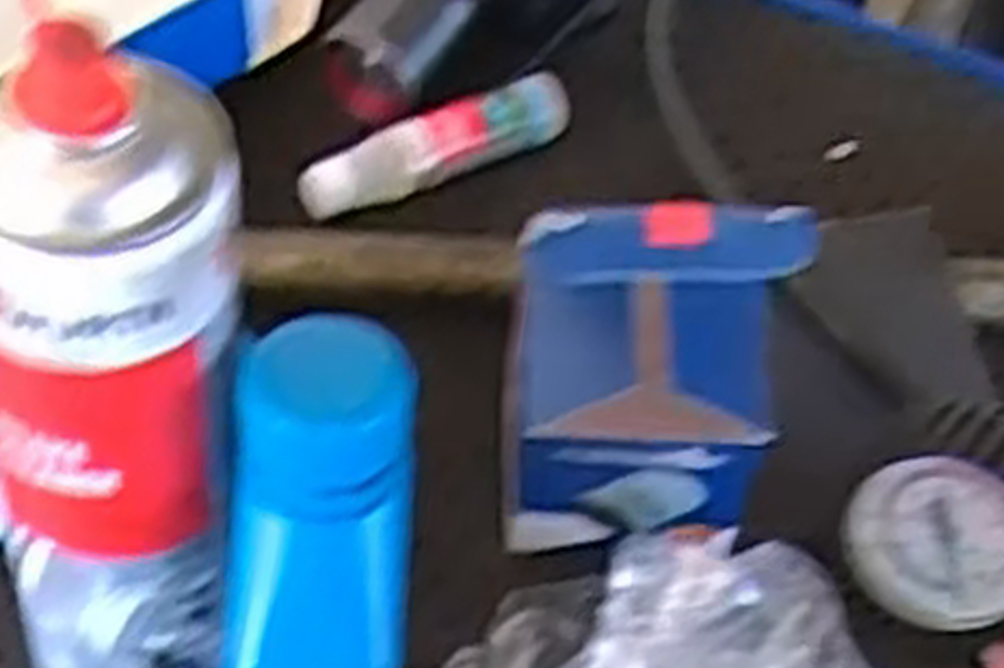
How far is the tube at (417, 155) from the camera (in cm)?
64.6
